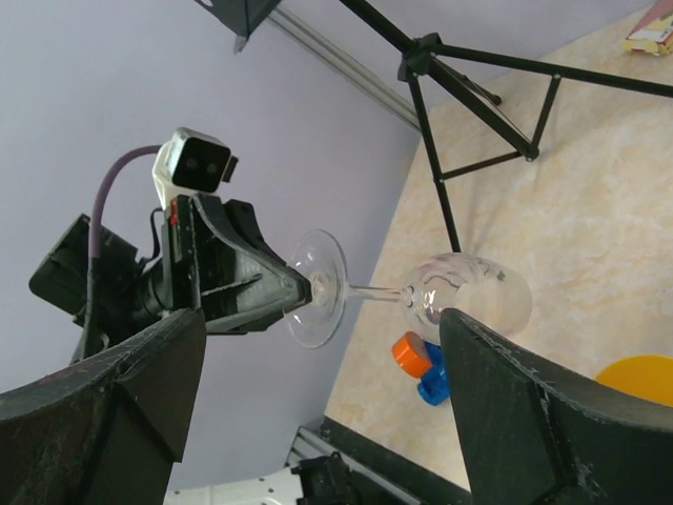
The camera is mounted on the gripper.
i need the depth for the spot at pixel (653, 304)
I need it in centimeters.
Somewhere near 47 centimeters.

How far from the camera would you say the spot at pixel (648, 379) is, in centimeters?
Maybe 30 centimeters.

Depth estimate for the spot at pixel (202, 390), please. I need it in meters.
Around 0.81 meters.

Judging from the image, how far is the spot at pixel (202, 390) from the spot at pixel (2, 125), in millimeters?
That's roughly 531 millimeters.

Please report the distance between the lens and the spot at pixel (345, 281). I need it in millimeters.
241 millimeters from the camera.

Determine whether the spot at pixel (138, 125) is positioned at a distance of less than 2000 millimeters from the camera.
yes

